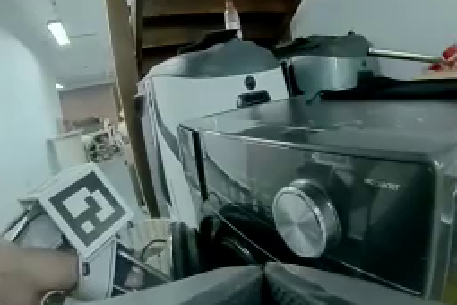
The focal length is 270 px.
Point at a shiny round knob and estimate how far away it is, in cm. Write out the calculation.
Location: (303, 212)
Opposite edges: (288, 185), (322, 252)
Apparent size = √((322 - 288)² + (252 - 185)²) = 75 px
Physical size ≈ 5.9 cm
Depth = focal length × physical size / apparent size = 270 × 5.9 / 75 = 21.2 cm
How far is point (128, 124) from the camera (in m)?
1.72
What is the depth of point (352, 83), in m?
1.35
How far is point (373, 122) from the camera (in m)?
0.26
